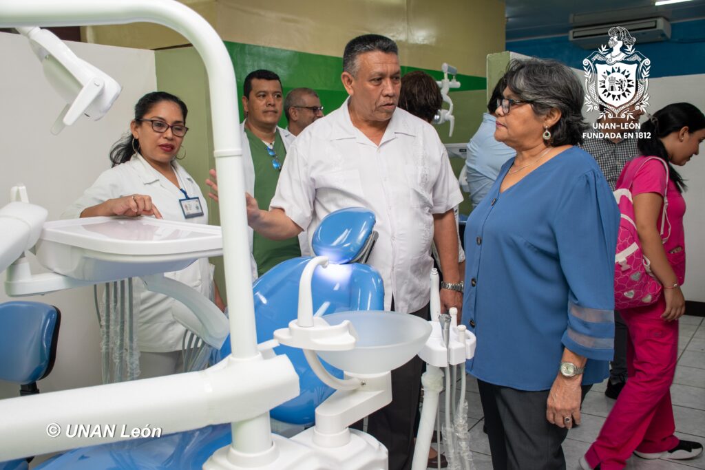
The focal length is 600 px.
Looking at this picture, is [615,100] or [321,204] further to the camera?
[615,100]

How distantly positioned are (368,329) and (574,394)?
71 centimetres

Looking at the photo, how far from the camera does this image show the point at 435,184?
2.11m

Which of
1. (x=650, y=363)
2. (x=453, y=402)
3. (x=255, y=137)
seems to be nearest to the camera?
(x=453, y=402)

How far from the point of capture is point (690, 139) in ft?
8.25

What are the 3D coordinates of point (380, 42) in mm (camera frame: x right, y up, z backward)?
(92, 635, -1965)

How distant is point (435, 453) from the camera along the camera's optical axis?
250 centimetres

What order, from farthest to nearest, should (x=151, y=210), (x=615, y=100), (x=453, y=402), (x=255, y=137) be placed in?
1. (x=615, y=100)
2. (x=255, y=137)
3. (x=151, y=210)
4. (x=453, y=402)

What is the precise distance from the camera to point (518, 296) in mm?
1459

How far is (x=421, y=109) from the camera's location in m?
2.80

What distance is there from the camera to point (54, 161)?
7.99ft

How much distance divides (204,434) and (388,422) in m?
0.99

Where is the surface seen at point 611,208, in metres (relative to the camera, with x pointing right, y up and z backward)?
(0.60, 0.06, -1.38)

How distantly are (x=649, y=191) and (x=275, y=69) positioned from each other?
203cm

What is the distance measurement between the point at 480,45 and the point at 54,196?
190 inches

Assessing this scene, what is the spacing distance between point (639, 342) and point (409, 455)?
3.55 ft

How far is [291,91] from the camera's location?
3.25m

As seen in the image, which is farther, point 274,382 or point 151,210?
point 151,210

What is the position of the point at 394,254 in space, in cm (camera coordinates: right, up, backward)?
(14, -6, -193)

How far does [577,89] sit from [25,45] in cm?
205

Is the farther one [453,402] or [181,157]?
[181,157]

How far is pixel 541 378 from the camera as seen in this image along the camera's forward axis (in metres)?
1.46

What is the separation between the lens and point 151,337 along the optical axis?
208cm
